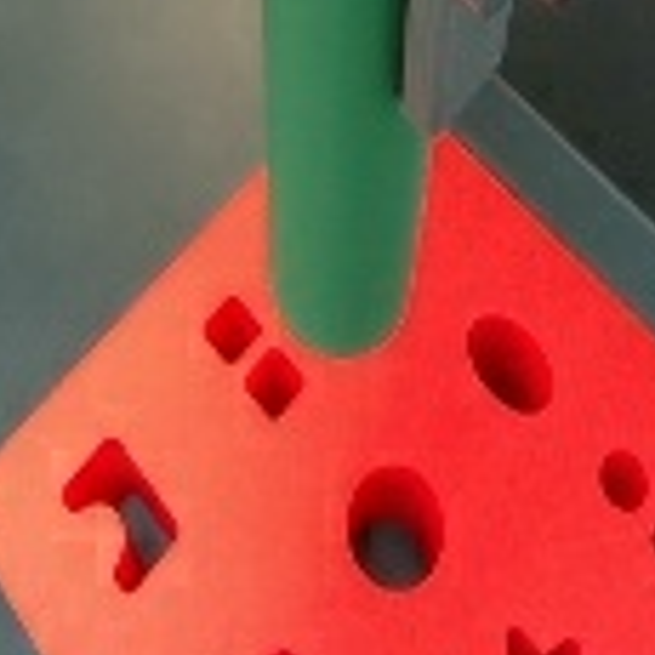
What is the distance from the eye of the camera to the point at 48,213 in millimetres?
435

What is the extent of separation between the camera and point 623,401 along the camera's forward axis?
0.35 metres

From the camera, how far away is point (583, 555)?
333 mm

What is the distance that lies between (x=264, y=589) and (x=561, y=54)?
0.794 ft

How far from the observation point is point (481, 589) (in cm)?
32.8

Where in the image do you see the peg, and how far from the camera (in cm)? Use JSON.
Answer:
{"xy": [338, 19], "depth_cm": 12.3}

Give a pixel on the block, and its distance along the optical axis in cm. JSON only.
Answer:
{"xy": [452, 430], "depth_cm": 34.7}

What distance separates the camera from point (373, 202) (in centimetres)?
15.1

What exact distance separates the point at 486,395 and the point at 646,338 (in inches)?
2.71

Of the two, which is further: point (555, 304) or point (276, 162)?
point (555, 304)

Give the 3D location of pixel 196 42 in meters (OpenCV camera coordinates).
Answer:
(-0.071, -0.117, 0.473)

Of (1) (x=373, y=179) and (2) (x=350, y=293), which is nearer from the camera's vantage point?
(1) (x=373, y=179)

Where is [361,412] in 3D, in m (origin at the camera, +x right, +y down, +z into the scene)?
(0.013, 0.024, 0.349)

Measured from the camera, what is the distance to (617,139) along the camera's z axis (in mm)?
429

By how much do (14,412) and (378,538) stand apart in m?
0.17

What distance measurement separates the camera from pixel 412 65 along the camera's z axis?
12.0cm

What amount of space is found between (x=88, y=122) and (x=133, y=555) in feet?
0.63

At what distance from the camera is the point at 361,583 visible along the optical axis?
0.33m

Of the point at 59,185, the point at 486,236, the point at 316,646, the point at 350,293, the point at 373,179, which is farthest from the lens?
the point at 59,185
